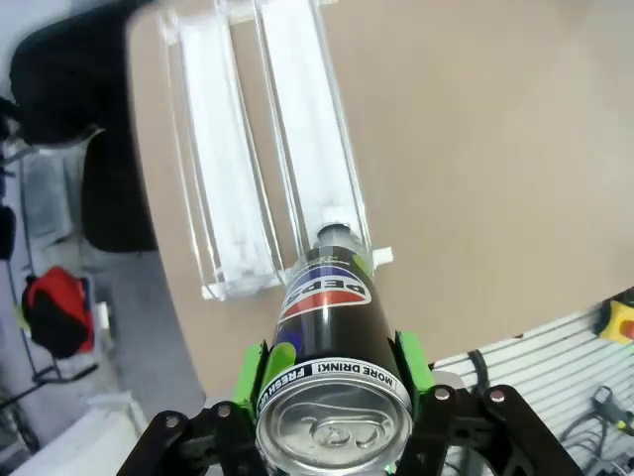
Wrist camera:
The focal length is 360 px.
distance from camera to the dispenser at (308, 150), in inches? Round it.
about 17 in
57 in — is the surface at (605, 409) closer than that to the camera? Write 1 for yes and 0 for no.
1
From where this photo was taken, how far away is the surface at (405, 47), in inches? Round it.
about 16 in
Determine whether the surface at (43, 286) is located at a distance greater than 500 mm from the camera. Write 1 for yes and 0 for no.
1
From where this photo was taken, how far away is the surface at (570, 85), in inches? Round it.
about 16 in
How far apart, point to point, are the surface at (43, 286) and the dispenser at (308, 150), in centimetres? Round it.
about 135 cm
